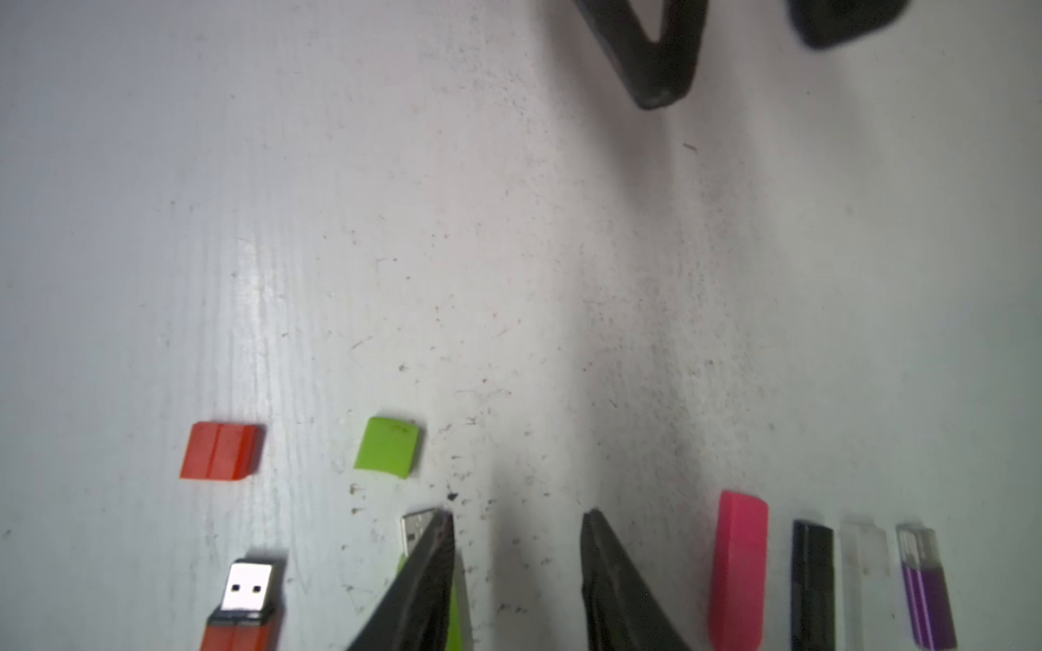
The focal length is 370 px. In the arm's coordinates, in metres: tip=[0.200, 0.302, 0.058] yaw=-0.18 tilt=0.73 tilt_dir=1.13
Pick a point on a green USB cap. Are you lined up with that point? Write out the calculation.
Green USB cap: pixel (392, 437)
Spot straight below the gripper: (491, 495)
Gap right in the image ≈ -0.036 m
Gap up in the image ≈ 0.021 m
Image right, in the arm's axes = (cos(yaw), sin(yaw)) = (cos(-0.18), sin(-0.18)) = (0.984, -0.179)
Image up, in the arm's axes = (-sin(yaw), cos(yaw)) = (0.179, 0.984)
Move = gap right × image right + gap up × image up = -0.036 × (0.984, -0.179) + 0.021 × (0.179, 0.984) = (-0.032, 0.027) m
New position = tip + move = (0.200, 0.302) + (-0.032, 0.027) = (0.168, 0.329) m
Length of the move = √((-0.032)² + 0.027²) = 0.042 m
Lined up (within 0.02 m)? 0.042 ≥ 0.02, so no
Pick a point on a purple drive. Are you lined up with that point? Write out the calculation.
Purple drive: pixel (917, 538)
Spot straight below the gripper: (491, 495)
Gap right in the image ≈ 0.205 m
Gap up in the image ≈ -0.023 m
Image right, in the arm's axes = (cos(yaw), sin(yaw)) = (cos(-0.18), sin(-0.18)) = (0.984, -0.179)
Image up, in the arm's axes = (-sin(yaw), cos(yaw)) = (0.179, 0.984)
Move = gap right × image right + gap up × image up = 0.205 × (0.984, -0.179) + (-0.023) × (0.179, 0.984) = (0.198, -0.059) m
New position = tip + move = (0.200, 0.302) + (0.198, -0.059) = (0.398, 0.243) m
Length of the move = √(0.198² + (-0.059)²) = 0.207 m
Lined up (within 0.02 m)? 0.207 ≥ 0.02, so no
